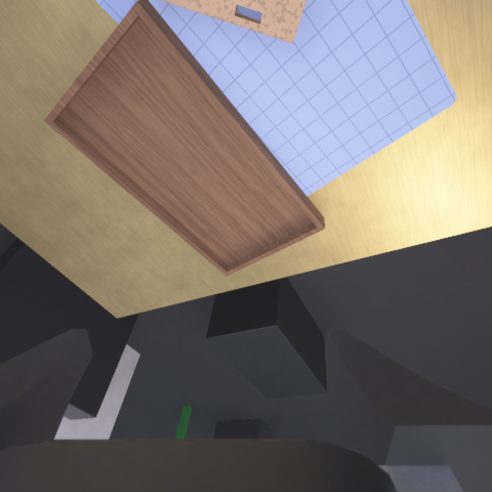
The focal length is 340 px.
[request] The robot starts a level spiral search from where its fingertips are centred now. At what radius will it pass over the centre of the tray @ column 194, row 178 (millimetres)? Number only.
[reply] 172
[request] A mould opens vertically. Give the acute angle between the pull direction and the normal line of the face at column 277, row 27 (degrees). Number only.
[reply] 0
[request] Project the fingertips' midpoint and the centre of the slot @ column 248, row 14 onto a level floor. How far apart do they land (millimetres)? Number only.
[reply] 45
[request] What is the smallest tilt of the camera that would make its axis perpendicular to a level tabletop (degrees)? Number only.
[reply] 44
